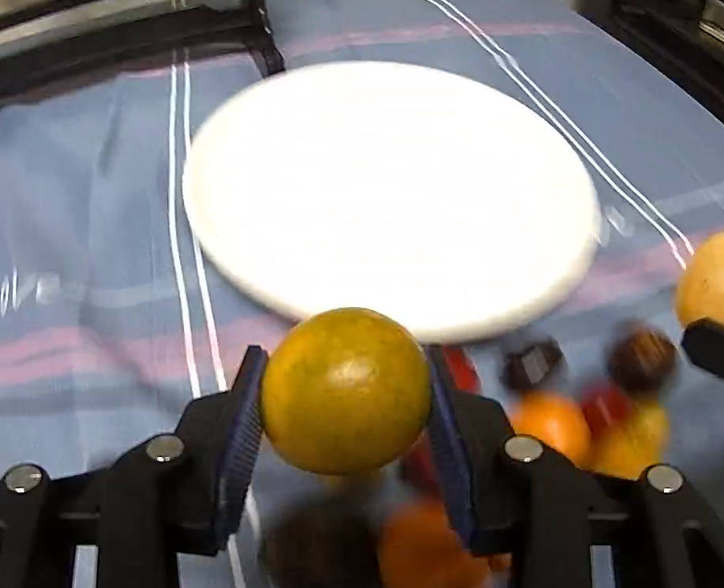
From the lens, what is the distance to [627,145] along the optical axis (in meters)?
0.35

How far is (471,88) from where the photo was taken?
1.155 ft

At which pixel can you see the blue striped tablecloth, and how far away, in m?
[25, 222], 0.277 m

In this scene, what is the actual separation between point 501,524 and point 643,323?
0.23 meters

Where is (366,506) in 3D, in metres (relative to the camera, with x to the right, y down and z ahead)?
(0.003, 0.092, 0.195)

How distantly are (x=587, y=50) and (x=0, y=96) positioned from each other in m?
0.63

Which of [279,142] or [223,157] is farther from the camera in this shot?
[279,142]

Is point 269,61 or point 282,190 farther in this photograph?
point 269,61

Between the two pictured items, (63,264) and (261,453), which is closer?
(261,453)

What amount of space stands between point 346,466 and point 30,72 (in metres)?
0.47

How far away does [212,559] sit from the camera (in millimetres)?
174

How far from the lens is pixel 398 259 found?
10.83 inches

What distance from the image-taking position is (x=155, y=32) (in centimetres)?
37.8

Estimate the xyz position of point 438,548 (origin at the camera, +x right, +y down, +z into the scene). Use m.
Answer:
(0.027, 0.090, 0.151)

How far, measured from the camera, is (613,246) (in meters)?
0.29

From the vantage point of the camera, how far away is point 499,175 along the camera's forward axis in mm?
325

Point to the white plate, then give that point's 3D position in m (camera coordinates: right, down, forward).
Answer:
(388, 199), at (0.017, -0.060, 0.305)

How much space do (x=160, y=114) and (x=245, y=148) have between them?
0.373 ft

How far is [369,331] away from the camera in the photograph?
104mm
